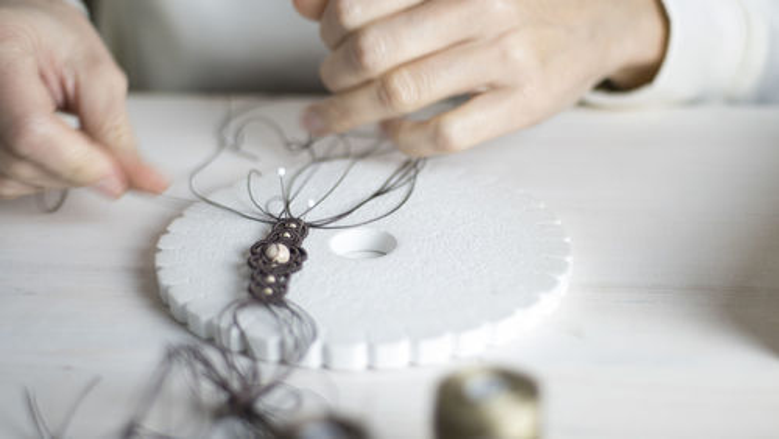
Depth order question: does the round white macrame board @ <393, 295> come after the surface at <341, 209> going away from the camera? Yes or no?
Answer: no
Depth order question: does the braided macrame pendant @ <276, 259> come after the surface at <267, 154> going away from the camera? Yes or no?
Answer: no
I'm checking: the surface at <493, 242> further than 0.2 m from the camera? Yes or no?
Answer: yes
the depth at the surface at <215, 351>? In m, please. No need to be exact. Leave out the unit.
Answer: 0.38
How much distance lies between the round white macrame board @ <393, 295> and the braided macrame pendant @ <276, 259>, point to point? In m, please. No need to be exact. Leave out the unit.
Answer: 0.04
